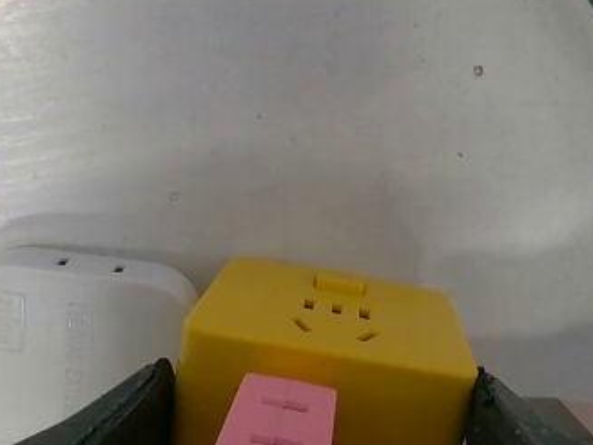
The range from the camera to the point at (107, 340) is 16.4cm.
Looking through the camera, the point at (503, 171) is about 20.4cm away.
In camera coordinates, the point at (174, 182) has a depth of 18.3cm.
The real-world distance between the point at (240, 200) and the point at (138, 364) is approximately 5.0cm.
